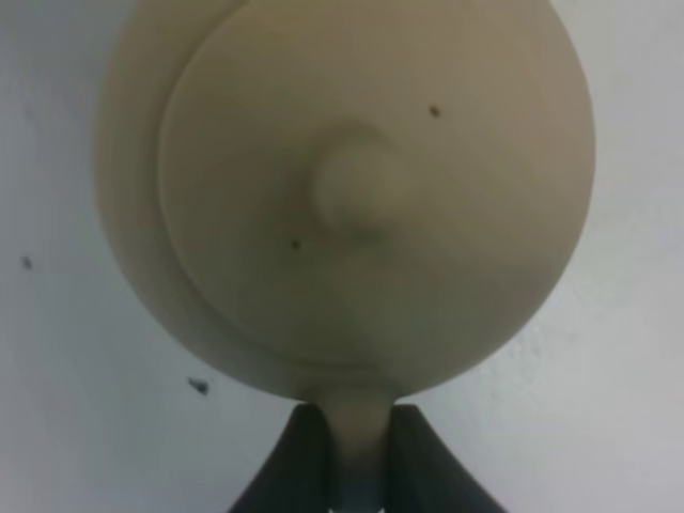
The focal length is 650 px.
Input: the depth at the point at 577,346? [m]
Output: 0.230 meters.
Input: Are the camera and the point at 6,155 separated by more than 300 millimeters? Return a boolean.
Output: False
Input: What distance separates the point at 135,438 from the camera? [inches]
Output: 8.7 inches.
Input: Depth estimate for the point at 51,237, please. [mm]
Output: 192 millimeters.
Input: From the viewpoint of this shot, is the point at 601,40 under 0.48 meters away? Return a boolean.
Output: True
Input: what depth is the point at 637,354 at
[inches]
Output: 9.1 inches.
